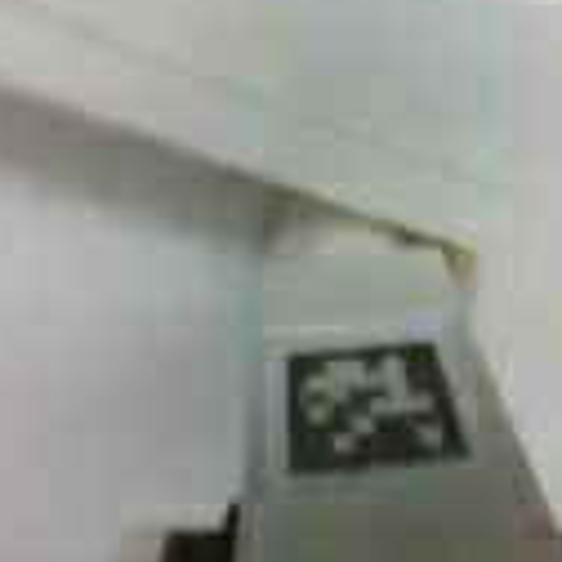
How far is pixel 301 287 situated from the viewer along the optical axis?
99 mm

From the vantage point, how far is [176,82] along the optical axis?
0.112 m

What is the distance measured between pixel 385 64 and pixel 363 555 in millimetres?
57

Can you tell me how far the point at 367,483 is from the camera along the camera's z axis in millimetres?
72

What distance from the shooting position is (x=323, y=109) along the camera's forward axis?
0.113 metres

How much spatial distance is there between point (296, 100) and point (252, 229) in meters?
0.034

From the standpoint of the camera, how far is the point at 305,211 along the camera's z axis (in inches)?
4.51

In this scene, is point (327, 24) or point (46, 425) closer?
point (327, 24)

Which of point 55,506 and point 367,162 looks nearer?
point 367,162

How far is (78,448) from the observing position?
0.152m

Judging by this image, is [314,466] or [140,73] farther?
[140,73]

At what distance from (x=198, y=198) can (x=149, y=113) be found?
0.099 ft

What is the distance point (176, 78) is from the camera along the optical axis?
112 mm

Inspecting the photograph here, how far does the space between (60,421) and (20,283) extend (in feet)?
0.059

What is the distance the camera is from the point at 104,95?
11.3 centimetres

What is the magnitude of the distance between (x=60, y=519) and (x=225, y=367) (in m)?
0.039

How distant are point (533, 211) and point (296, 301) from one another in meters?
0.045

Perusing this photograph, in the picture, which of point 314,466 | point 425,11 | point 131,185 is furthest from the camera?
point 131,185

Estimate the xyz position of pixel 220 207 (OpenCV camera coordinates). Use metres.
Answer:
(-0.012, -0.008, 0.143)

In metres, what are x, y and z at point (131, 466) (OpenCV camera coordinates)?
(-0.031, 0.022, 0.152)

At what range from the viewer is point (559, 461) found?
0.123m

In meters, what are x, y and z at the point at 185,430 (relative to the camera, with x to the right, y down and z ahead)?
(-0.020, 0.017, 0.151)

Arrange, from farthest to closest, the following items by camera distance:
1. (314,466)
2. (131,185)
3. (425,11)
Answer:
(131,185) > (425,11) > (314,466)
